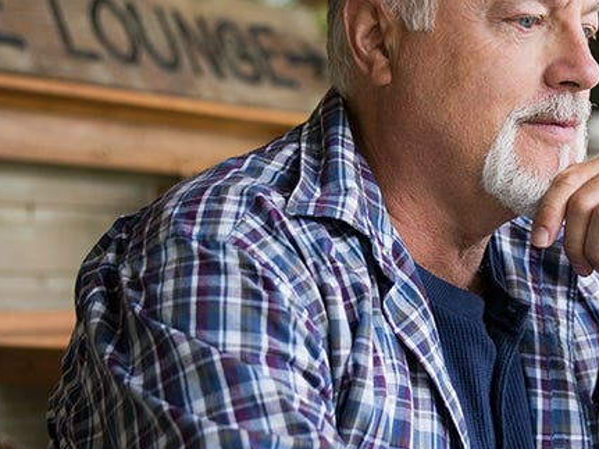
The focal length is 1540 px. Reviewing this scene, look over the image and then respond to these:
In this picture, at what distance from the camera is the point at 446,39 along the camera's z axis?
1434 millimetres

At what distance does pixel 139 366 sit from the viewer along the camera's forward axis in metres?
1.11

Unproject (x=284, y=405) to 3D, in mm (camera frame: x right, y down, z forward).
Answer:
(-10, 125, 1070)

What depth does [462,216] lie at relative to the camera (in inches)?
58.4

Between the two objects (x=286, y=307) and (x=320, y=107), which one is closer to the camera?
(x=286, y=307)

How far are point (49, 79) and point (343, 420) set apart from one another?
1.46m

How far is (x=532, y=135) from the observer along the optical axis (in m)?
1.43

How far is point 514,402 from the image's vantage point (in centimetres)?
145

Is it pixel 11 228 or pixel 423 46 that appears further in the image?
pixel 11 228

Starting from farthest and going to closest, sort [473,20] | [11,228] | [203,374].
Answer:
[11,228] → [473,20] → [203,374]

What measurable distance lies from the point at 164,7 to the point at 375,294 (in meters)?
1.62

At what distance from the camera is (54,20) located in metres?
2.60

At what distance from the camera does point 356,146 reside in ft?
4.65

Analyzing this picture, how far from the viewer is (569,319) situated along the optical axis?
1.51 metres

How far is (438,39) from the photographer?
144 cm

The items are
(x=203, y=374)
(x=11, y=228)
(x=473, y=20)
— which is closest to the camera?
(x=203, y=374)

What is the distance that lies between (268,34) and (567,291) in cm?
156

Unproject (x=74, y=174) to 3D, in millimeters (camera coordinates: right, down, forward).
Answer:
(-393, -87, 2820)

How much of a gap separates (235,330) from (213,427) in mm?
107

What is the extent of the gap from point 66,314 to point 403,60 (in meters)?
1.45

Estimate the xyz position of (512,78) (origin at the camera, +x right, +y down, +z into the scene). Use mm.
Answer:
(196, -136, 1420)

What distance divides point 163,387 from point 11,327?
1638 mm

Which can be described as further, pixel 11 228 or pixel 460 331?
pixel 11 228
